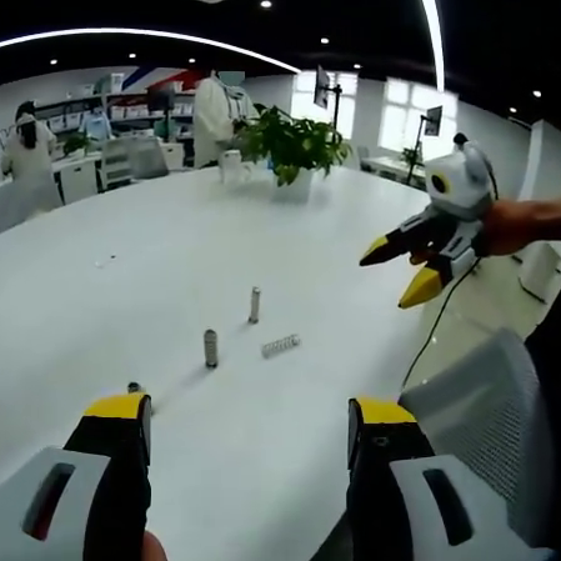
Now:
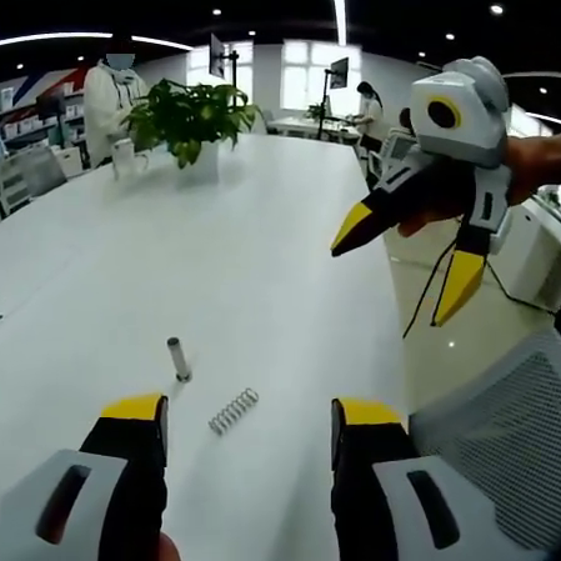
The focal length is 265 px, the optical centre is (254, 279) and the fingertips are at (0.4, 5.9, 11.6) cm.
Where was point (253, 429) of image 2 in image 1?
[290, 359]
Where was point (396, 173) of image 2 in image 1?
[412, 220]
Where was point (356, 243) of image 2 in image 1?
[376, 260]
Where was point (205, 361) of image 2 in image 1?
[271, 314]
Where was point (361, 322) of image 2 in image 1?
[387, 322]
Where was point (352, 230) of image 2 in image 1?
[374, 251]
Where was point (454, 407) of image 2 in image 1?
[431, 388]
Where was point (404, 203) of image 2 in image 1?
[414, 240]
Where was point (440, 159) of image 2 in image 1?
[441, 213]
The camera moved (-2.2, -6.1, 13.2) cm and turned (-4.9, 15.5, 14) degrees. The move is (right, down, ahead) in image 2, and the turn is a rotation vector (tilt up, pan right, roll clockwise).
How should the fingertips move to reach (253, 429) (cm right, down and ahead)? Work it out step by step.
Match in image 1: (290, 359)
Lens distortion: too large to triangulate
Depth by eye ≈ 21.1 cm
Right of the camera ≈ -0.1 cm
Down from the camera ≈ 13.5 cm
From the fingertips = (right, down, depth) - fingertips = (-0.1, 13.5, 21.1) - (0.4, 5.9, 11.6) = (-0.5, 7.6, 9.5) cm
Between the fingers? no
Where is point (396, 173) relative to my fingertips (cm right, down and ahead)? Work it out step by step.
Match in image 1: (412, 220)
Lens distortion: too large to triangulate
Depth by eye ≈ 19.1 cm
Right of the camera ≈ 12.2 cm
Down from the camera ≈ -9.1 cm
From the fingertips = (right, down, depth) - fingertips = (12.2, -9.1, 19.1) - (0.4, 5.9, 11.6) = (11.8, -15.0, 7.5) cm
Between the fingers? no
